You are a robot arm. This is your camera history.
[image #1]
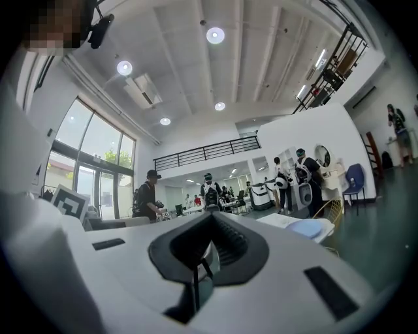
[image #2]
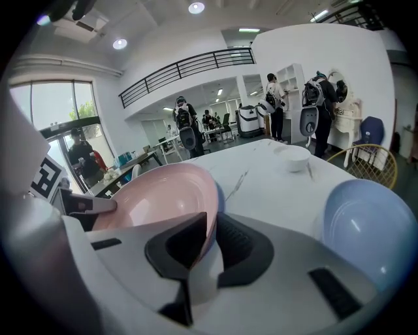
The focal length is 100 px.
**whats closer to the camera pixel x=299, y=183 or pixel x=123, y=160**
Pixel x=299, y=183.

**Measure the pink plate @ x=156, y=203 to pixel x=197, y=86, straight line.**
Approximately 4.29 m.

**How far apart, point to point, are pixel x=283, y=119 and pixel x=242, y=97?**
Approximately 1.92 m.

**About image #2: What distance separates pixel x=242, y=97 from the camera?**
Approximately 3.25 m.

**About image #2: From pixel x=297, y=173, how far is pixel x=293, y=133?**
Approximately 2.42 m.

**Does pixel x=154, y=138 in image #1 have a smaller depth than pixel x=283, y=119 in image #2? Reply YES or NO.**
NO.

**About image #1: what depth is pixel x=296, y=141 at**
Approximately 2.40 m.

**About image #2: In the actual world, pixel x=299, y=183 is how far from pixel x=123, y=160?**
Approximately 3.66 m.

